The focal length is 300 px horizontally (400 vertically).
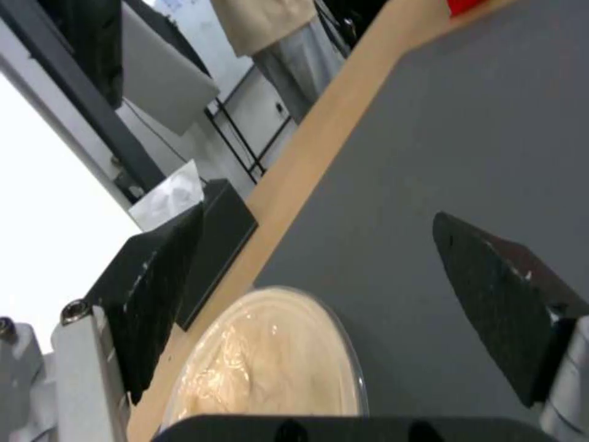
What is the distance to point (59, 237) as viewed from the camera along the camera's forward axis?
0.57 m

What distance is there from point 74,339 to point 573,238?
279 millimetres

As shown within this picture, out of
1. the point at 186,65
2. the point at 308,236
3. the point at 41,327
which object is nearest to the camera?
the point at 308,236

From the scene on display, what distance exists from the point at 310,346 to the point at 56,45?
2.517 feet

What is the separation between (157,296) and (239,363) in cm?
21.2

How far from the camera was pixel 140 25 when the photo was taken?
4.647 ft

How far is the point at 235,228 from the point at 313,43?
82.0 centimetres

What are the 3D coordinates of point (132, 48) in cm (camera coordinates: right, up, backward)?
(-81.9, 66.2, -151.2)

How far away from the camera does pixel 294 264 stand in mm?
416

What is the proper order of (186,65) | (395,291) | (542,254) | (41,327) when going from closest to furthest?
(542,254), (395,291), (41,327), (186,65)

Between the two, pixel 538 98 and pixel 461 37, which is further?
pixel 461 37

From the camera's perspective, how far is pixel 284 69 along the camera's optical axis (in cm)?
125.7

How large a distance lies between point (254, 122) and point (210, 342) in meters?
2.78

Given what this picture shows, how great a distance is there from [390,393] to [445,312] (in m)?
0.07

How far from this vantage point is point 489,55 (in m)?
0.39

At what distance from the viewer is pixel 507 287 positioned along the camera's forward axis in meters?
0.09

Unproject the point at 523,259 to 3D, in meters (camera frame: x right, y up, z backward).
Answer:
(0.067, -0.008, -0.086)

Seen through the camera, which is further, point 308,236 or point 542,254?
point 308,236

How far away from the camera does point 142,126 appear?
2.61 metres

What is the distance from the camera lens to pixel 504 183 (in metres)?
0.26

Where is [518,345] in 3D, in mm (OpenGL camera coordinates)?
(63, -26, -82)

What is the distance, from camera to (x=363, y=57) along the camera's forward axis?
2.477 feet

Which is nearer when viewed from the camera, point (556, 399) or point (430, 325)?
point (556, 399)
